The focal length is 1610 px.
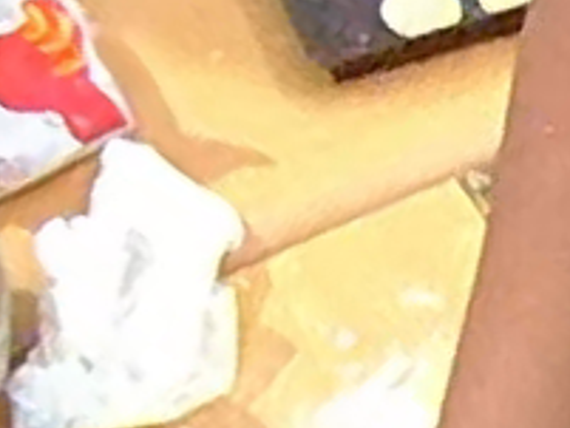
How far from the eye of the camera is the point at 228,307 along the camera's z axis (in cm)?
70.2

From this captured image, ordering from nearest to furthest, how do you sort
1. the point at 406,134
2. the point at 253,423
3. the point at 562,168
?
the point at 562,168 → the point at 253,423 → the point at 406,134

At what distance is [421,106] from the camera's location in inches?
30.59

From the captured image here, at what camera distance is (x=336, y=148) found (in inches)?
30.19

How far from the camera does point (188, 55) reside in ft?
2.638

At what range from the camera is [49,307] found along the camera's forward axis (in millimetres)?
692

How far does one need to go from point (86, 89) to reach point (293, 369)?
17.9cm

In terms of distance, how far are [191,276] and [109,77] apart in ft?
0.386

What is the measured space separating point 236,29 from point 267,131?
0.075 metres

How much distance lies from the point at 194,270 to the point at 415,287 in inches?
3.87

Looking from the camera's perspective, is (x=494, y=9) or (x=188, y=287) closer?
(x=188, y=287)

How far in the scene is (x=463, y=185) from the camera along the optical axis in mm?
735

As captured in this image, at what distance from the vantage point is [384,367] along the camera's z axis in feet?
2.216

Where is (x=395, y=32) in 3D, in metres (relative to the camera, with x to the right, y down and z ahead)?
(0.054, -0.090, 0.795)

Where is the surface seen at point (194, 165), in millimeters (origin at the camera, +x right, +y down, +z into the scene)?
(-42, -22, 756)

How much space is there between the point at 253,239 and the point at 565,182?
33.0 cm

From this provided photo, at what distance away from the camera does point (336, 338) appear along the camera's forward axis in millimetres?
693

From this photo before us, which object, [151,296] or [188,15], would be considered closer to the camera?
[151,296]

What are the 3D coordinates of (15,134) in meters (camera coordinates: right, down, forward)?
(-0.122, -0.036, 0.758)

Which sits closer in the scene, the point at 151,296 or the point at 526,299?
the point at 526,299

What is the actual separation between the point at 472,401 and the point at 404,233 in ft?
0.991

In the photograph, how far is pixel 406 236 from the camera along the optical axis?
28.55 inches

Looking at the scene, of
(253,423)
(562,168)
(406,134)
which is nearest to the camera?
(562,168)
